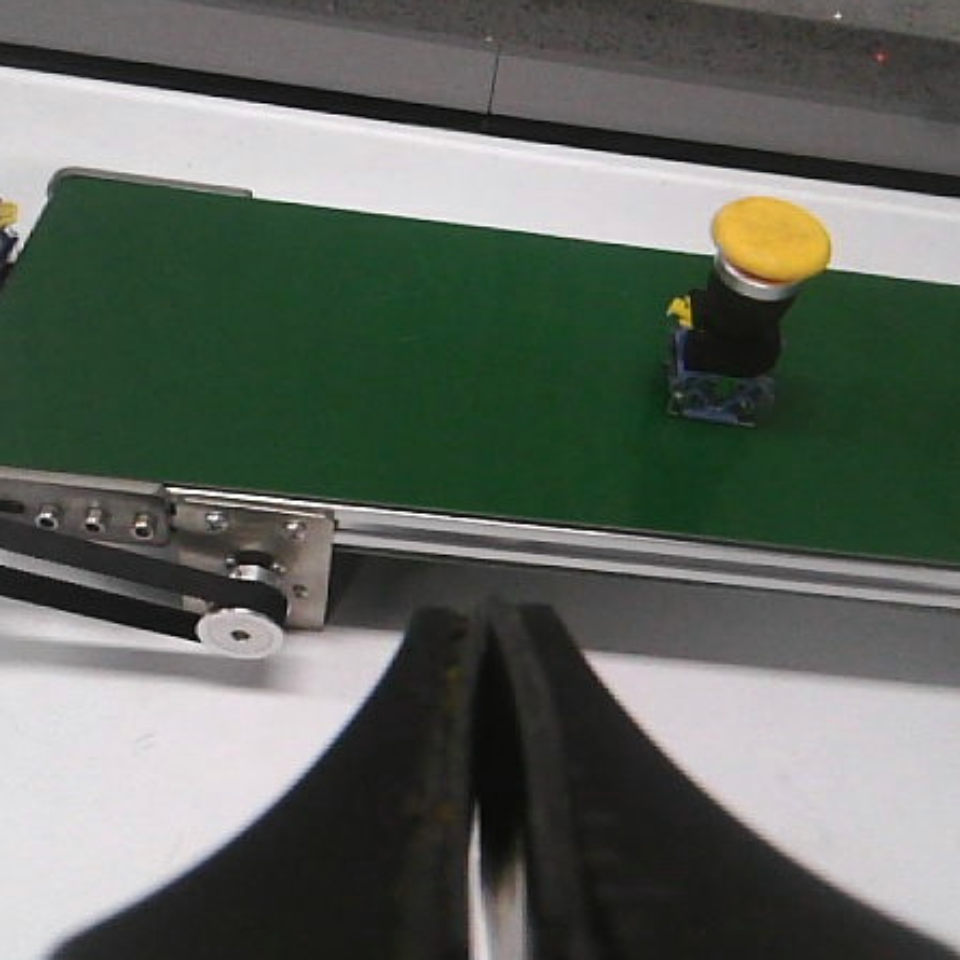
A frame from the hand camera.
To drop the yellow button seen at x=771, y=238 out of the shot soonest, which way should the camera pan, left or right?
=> left
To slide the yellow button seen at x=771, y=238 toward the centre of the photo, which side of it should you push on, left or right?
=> right
